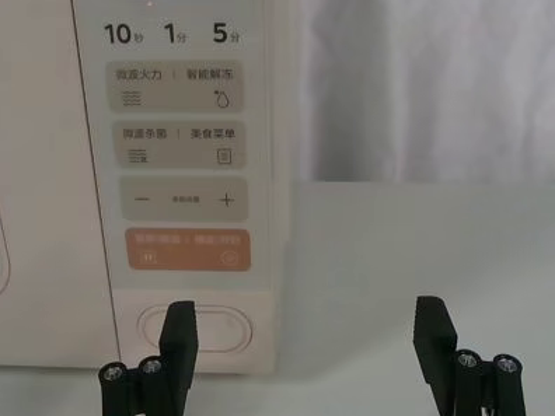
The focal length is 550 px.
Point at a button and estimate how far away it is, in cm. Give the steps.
Location: (160, 199)
Edges: (121, 199), (247, 199)
Apparent size = 247 - 121 = 126 px
Physical size ≈ 5.8 cm
Distance = focal length · physical size / apparent size = 550 · 5.8 / 126 = 25.3 cm
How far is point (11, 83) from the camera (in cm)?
23.8
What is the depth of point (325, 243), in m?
0.427
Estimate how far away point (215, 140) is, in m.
0.242
